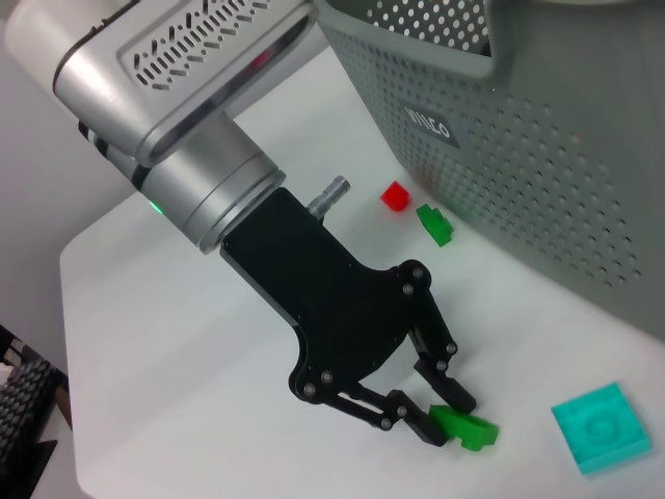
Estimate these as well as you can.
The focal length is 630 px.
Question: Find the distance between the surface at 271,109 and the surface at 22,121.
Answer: 27.6 centimeters

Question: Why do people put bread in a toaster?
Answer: To make it warm and crisp.

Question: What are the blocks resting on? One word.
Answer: Table

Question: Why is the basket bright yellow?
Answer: It isn't yellow; it's grey.

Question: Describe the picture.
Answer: A silver robot arm with a black gripper is at a green piece on a white surface, with other small colourful pieces and a grey perforated basket nearby.

